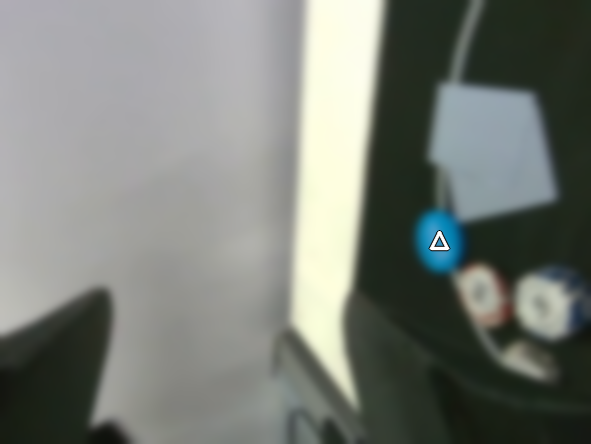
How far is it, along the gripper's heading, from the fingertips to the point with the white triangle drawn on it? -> 16.3 centimetres
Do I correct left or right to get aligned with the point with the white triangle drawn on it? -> Right
